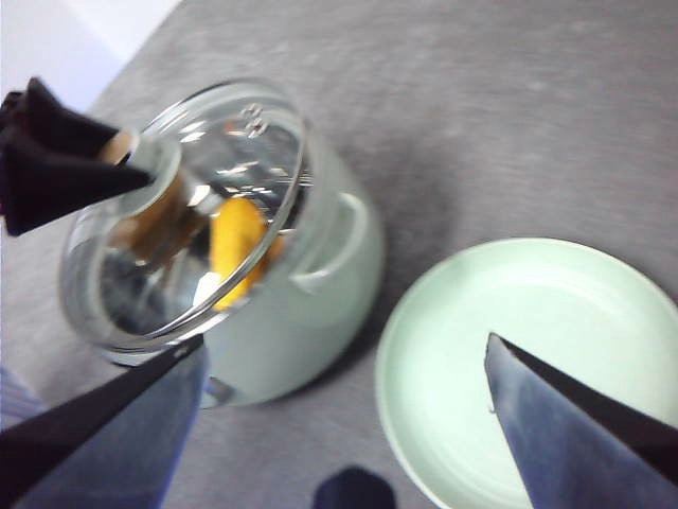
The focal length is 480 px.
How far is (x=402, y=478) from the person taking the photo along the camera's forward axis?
33.7cm

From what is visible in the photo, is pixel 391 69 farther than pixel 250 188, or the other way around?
pixel 391 69

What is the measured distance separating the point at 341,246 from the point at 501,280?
13.1 cm

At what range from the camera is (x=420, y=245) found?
43.3cm

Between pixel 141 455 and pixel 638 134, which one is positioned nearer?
pixel 141 455

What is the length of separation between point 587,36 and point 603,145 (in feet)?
0.482

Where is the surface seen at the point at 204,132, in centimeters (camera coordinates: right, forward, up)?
(-13.1, 44.1, 11.1)

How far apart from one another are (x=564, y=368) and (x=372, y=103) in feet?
1.233

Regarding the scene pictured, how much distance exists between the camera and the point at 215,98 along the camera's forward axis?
0.427 m

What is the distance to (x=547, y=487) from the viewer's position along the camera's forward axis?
0.331 feet

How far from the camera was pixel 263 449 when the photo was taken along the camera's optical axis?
0.392m

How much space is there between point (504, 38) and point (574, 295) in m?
0.327

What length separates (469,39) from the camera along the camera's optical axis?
55.5cm

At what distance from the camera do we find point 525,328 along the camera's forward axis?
0.348 metres

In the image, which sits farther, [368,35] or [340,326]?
[368,35]

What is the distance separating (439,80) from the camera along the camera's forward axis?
0.541 meters

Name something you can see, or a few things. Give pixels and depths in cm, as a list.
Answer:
- yellow-orange corn [235, 249]: 40.7 cm
- plate [466, 329]: 36.7 cm

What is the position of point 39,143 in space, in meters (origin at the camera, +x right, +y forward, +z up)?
(-0.211, 0.329, 0.075)
